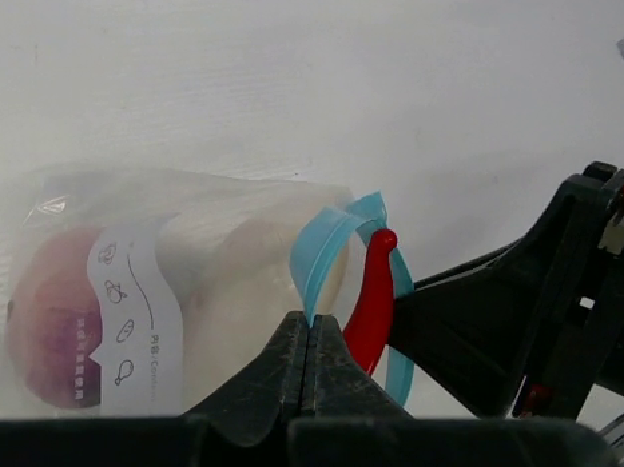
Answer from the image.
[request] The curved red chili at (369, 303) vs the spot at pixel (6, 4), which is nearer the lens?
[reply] The curved red chili at (369, 303)
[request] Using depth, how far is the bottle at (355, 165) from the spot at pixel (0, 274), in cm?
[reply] Not in this picture
